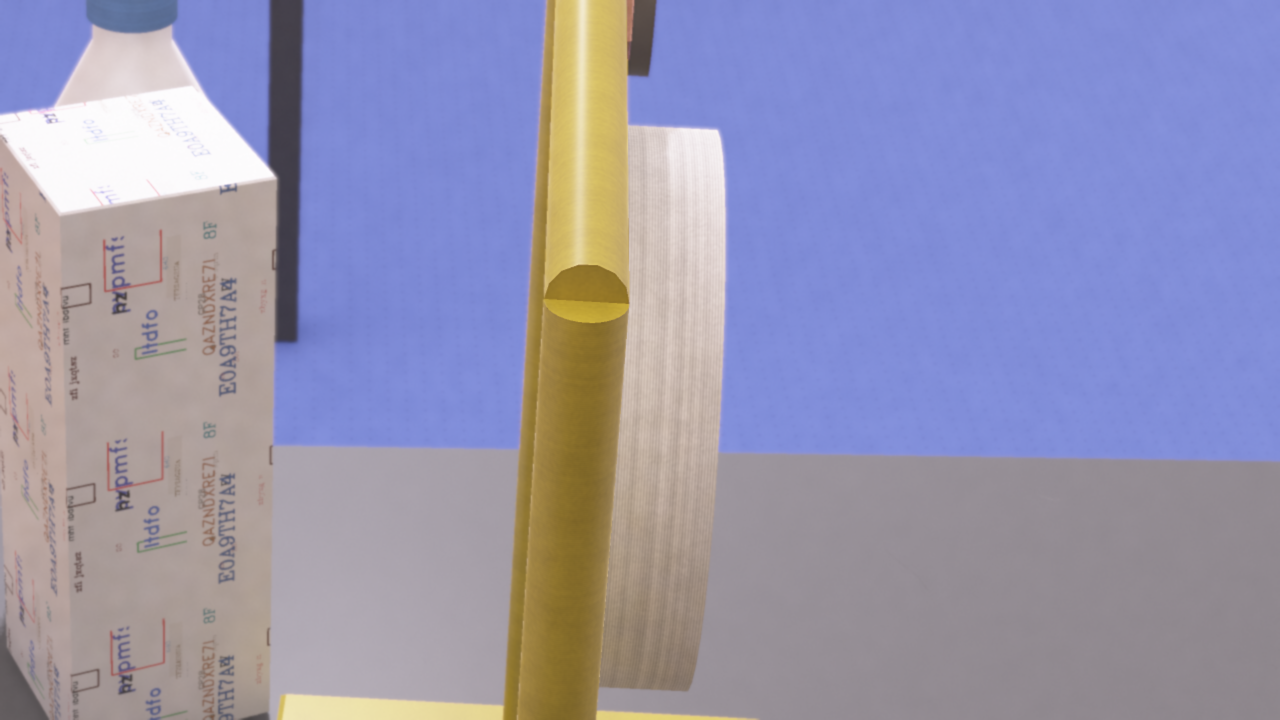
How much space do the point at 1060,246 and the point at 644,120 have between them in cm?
52.2

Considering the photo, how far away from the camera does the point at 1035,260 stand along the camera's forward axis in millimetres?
3380

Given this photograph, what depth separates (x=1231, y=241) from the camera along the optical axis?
345.3 cm

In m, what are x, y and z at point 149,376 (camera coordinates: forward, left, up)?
(0.943, 0.149, -0.005)

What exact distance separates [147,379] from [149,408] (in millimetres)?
10

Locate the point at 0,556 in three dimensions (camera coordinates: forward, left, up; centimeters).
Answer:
(109.8, 22.6, -7.0)

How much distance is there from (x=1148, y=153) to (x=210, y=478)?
2772 millimetres

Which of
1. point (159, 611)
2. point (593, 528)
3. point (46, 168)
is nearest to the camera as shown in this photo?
point (593, 528)

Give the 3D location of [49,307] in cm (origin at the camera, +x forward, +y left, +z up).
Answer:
(92.8, 17.7, 1.6)

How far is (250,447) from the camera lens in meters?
0.97

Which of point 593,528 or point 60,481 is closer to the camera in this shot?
point 593,528

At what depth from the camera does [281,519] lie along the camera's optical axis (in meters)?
1.13

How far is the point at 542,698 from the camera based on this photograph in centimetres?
51.0

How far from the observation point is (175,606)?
99.0 cm

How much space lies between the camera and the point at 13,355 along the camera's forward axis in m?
0.97

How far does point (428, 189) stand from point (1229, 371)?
2.930 ft

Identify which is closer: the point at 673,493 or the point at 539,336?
the point at 673,493

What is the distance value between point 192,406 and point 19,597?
0.12 metres

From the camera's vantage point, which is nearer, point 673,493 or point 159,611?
point 673,493

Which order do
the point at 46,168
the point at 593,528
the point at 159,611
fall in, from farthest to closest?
the point at 159,611
the point at 46,168
the point at 593,528

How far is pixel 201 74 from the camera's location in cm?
363.3

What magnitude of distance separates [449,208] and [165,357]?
2.45m

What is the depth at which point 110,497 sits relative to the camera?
0.96 metres
